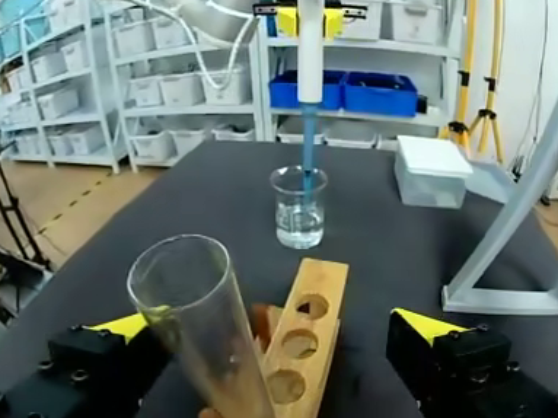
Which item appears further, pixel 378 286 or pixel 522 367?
pixel 378 286

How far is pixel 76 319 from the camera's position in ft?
0.90

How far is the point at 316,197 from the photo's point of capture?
1.100 feet

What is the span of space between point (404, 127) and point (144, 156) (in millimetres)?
1966

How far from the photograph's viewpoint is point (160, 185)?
0.53m

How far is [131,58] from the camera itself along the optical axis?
1.83m

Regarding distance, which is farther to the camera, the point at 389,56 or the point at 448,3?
the point at 389,56

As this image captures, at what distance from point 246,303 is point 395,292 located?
156mm

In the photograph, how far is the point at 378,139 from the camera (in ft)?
6.22

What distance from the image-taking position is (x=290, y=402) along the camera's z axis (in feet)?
0.45

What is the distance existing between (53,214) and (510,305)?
260.6cm

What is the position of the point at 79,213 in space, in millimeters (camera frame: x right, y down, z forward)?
(-1461, 37, 1915)

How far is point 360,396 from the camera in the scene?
20.8cm

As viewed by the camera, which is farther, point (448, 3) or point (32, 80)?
point (32, 80)

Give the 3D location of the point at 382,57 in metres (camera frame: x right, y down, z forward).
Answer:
(0.734, -1.075, 1.912)

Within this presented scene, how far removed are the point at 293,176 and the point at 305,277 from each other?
171 millimetres

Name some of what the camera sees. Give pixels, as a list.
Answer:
- test tube (204,331)

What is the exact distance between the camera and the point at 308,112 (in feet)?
0.98
